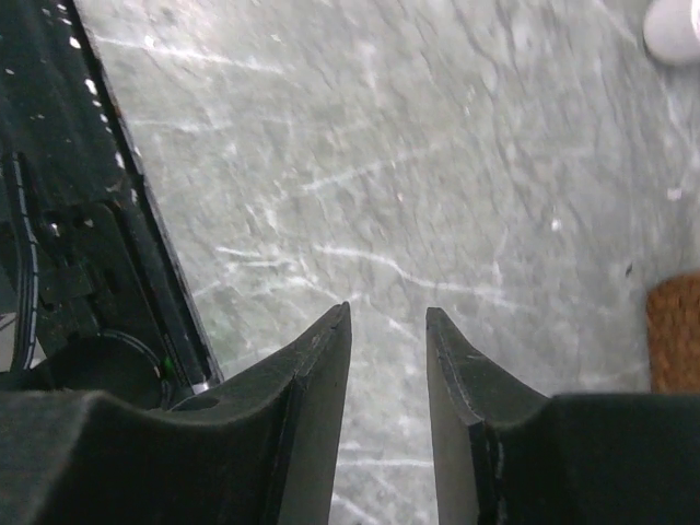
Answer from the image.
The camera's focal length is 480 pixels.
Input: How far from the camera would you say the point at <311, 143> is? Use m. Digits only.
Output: 0.254
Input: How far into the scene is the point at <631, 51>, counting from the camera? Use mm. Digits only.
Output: 225
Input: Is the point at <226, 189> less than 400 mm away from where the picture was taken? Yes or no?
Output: Yes
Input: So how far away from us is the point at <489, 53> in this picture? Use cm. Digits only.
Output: 23.3
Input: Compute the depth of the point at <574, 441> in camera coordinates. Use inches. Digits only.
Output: 1.2
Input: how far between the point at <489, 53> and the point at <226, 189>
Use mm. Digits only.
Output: 155
